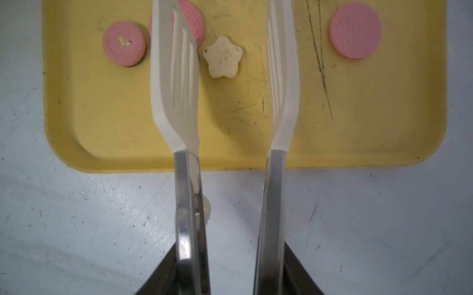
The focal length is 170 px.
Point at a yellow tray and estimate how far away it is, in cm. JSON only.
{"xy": [375, 120], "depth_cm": 14.1}
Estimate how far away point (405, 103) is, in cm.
14.2
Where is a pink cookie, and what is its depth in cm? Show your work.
Pixel: (355, 32)
Edge pixels: (330, 23), (381, 38)
Apparent span = sqrt((381 - 330)^2 + (38 - 23)^2) = 53 px
Actual span ≈ 4.4 cm
Depth = focal length * actual span / apparent span = 170 * 4.4 / 53 = 14.1 cm
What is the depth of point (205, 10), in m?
0.133
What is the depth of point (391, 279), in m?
0.144
